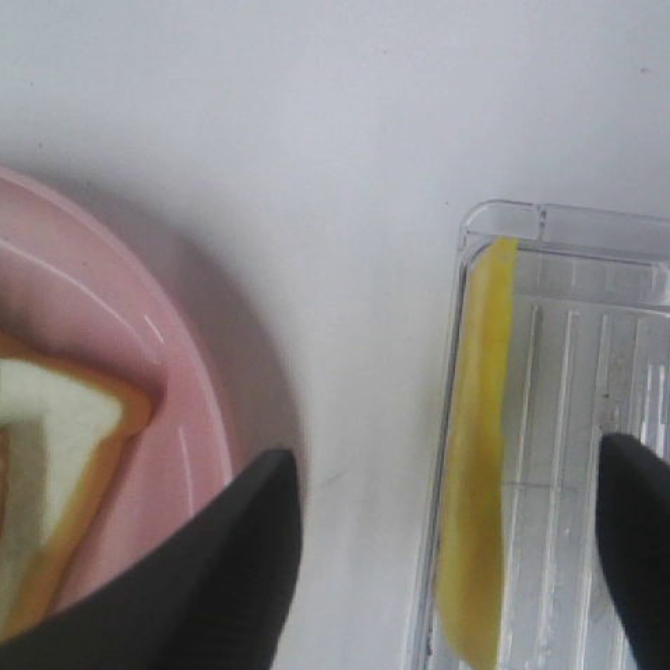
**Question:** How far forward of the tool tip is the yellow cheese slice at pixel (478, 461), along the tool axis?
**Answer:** 0.020 m.

